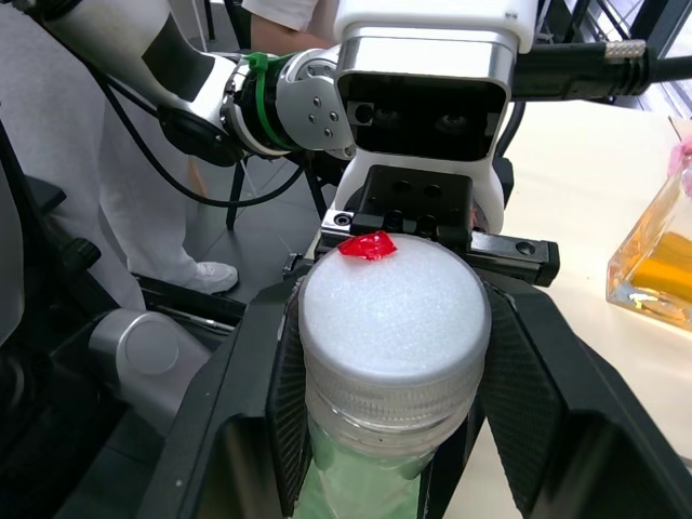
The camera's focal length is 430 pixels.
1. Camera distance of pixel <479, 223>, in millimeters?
158 mm.
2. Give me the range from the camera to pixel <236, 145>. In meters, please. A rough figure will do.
0.30 m.
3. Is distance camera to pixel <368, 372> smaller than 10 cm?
Yes.
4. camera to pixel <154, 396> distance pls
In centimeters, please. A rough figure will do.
39 cm.
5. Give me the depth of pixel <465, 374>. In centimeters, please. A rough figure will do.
7 cm.
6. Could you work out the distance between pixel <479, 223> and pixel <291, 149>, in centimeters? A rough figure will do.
17 cm.
